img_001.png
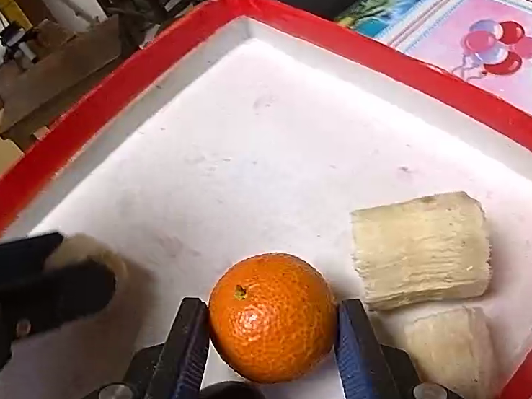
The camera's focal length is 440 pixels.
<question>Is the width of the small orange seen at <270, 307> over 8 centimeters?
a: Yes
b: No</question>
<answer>b</answer>
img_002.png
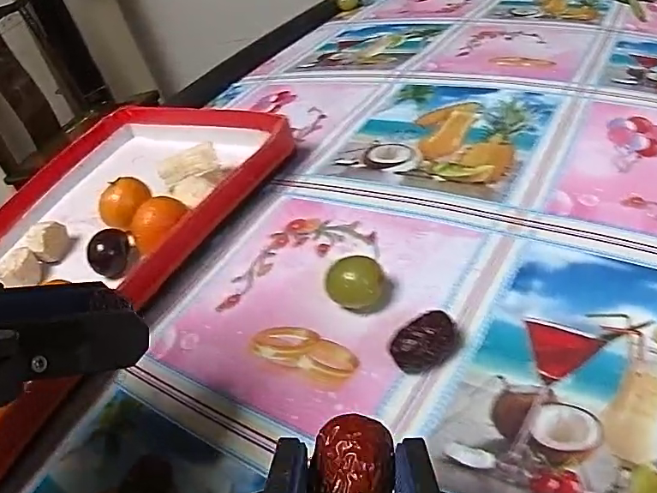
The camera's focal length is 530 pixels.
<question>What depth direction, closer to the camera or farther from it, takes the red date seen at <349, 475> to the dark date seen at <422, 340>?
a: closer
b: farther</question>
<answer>b</answer>
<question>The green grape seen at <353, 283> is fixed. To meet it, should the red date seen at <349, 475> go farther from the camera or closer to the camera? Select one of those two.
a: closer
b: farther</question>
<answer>b</answer>
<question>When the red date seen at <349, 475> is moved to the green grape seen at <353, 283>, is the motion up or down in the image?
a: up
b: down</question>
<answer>a</answer>
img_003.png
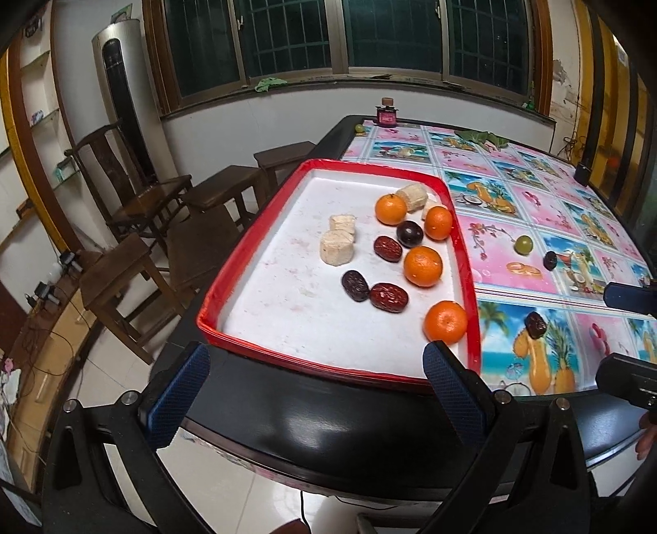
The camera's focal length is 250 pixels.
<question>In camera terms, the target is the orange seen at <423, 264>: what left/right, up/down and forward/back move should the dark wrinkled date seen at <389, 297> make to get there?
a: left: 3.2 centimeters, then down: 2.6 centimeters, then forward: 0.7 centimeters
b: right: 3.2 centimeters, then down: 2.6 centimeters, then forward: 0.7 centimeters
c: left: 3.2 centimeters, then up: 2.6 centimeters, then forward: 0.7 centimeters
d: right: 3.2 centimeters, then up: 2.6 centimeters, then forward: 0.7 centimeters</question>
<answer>d</answer>
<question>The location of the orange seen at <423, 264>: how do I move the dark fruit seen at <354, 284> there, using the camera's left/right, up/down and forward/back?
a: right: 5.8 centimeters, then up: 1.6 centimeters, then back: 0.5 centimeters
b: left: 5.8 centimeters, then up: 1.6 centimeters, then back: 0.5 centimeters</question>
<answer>a</answer>
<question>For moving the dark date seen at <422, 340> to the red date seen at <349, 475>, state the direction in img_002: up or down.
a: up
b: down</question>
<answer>b</answer>
